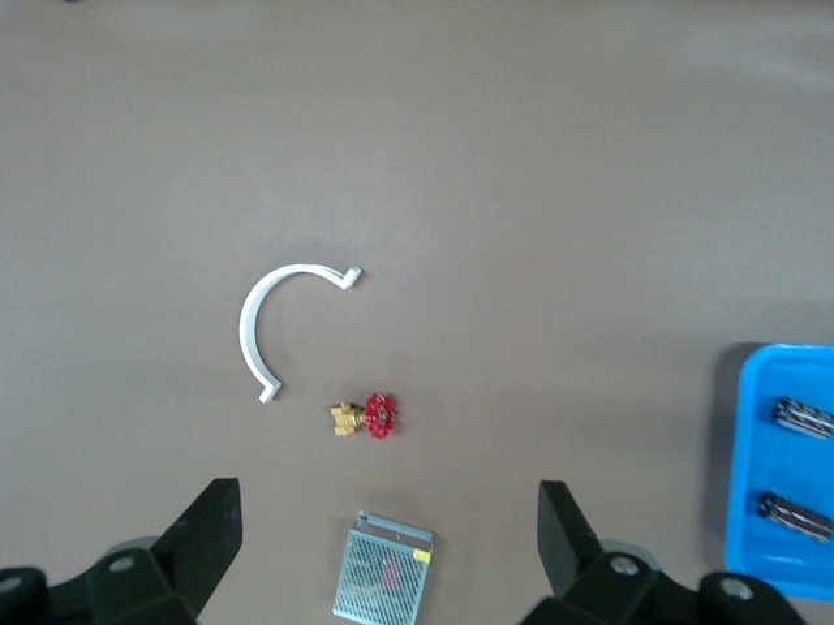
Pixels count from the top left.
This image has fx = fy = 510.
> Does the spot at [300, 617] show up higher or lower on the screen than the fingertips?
Lower.
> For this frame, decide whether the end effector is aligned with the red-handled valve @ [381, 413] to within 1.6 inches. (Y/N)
N.
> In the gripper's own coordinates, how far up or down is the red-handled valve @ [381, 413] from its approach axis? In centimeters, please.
Down: 8.2 centimeters.
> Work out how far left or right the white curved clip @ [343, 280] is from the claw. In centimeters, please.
Left: 8.0 centimeters.
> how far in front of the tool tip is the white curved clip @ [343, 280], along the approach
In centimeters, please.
About 42.7 centimeters.
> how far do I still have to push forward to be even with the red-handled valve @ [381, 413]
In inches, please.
About 15.9 inches.
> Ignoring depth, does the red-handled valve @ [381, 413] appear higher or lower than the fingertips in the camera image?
Higher.
